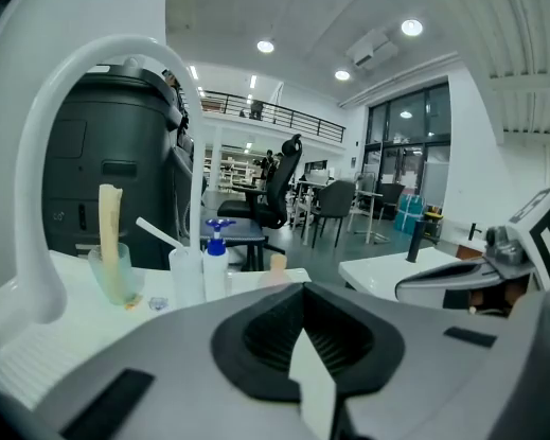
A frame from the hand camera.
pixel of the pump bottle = <215, 259>
